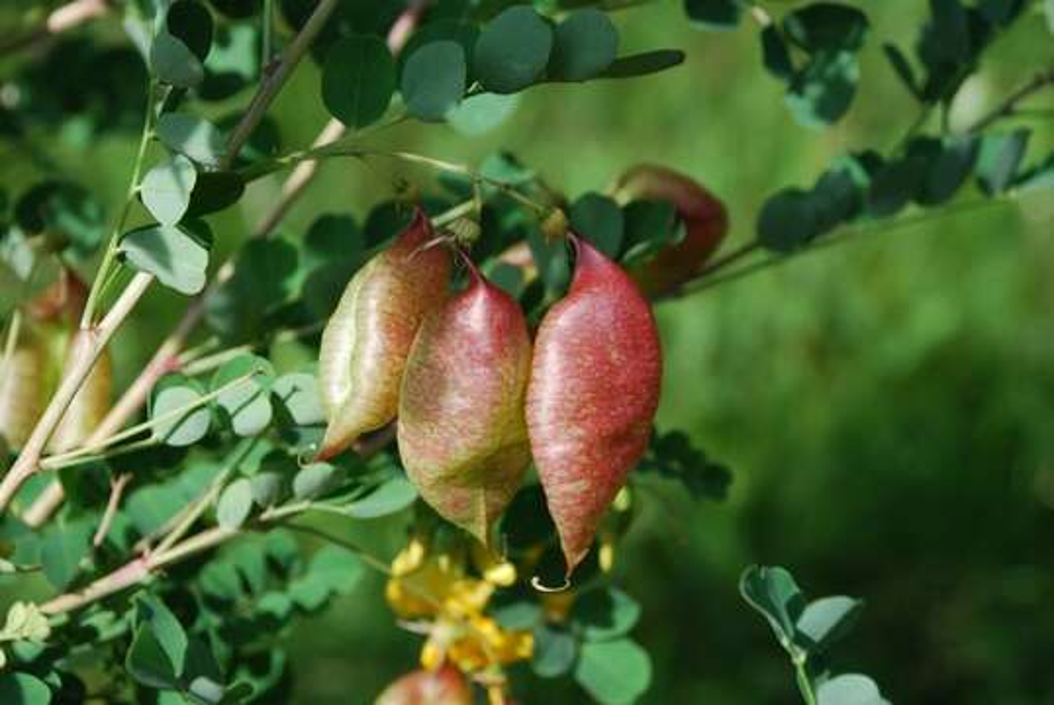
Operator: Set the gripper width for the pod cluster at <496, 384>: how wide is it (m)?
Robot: About 0.063 m
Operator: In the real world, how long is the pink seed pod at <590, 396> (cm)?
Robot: About 5.9 cm
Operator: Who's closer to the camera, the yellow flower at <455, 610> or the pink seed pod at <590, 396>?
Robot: The pink seed pod
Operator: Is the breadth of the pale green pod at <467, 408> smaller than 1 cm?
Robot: No
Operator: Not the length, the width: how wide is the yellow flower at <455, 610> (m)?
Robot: About 0.029 m
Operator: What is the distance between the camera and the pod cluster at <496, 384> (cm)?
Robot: About 52.0 cm
